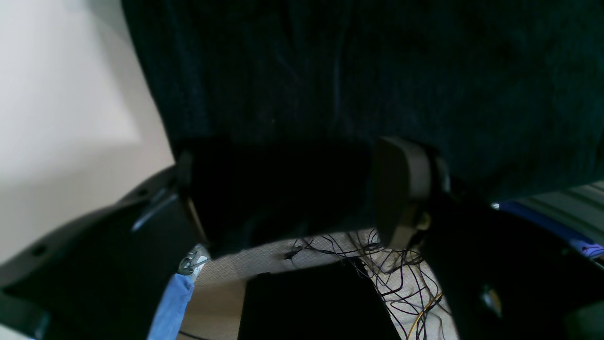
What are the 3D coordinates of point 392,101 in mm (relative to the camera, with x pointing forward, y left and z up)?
(120, -40, 33)

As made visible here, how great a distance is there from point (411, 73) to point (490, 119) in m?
0.050

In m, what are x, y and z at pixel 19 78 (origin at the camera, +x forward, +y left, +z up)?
(0.110, 0.127, 0.042)

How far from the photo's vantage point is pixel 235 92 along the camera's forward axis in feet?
0.349

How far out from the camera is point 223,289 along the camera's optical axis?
1.051 meters

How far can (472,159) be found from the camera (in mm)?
133

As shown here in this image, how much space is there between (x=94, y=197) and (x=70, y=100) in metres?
0.047

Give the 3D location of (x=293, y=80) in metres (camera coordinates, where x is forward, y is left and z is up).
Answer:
(0.109, 0.006, 0.039)

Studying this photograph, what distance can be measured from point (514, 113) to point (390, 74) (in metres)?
0.072

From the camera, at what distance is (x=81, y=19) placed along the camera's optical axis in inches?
4.13

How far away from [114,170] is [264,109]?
0.082 metres

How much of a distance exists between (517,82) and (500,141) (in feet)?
0.102

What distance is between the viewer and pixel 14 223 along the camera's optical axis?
0.130m

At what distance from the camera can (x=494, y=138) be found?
13.2 centimetres

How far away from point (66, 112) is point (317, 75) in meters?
0.116

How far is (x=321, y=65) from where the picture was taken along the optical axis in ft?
0.361

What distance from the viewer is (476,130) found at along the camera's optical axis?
0.130 meters

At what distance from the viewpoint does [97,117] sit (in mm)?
117
